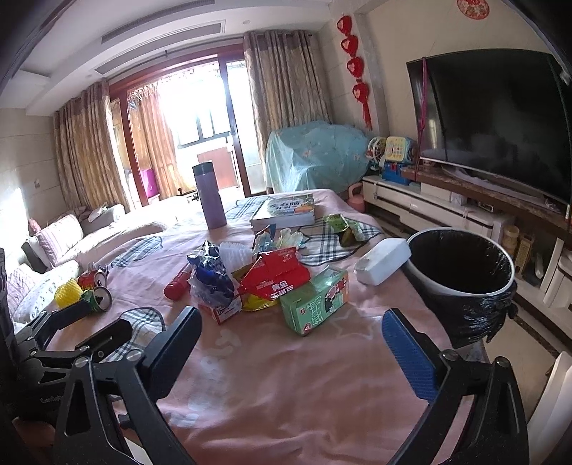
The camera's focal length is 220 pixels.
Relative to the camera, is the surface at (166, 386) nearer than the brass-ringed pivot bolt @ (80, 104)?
no brass-ringed pivot bolt in view

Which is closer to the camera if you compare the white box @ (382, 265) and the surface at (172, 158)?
the white box @ (382, 265)

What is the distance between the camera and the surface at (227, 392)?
17.8 centimeters

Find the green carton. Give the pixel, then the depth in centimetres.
(314, 304), 23.4 centimeters

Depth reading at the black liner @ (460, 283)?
33.6 centimeters

